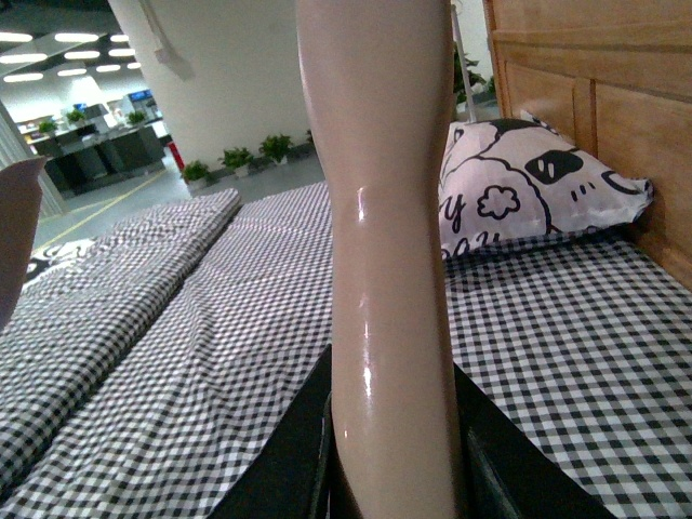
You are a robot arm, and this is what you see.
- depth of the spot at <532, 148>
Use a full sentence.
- The z-distance from the camera to the spot at <532, 148> is 77.0 cm.
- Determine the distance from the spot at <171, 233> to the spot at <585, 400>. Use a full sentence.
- The distance from the spot at <171, 233> to the spot at <585, 400> is 125.6 cm.
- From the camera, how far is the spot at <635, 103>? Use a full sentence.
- The camera is separated from the spot at <635, 103> by 62.3 cm.
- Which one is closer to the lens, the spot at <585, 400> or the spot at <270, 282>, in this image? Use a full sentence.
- Comparing the spot at <585, 400> with the spot at <270, 282>, the nearer to the camera is the spot at <585, 400>.
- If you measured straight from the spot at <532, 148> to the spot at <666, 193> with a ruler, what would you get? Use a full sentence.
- In the real scene, the spot at <532, 148> and the spot at <666, 193> are separated by 23.3 cm, point to point.
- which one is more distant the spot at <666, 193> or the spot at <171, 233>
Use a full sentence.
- Comparing the spot at <666, 193> with the spot at <171, 233>, the object at greater depth is the spot at <171, 233>.
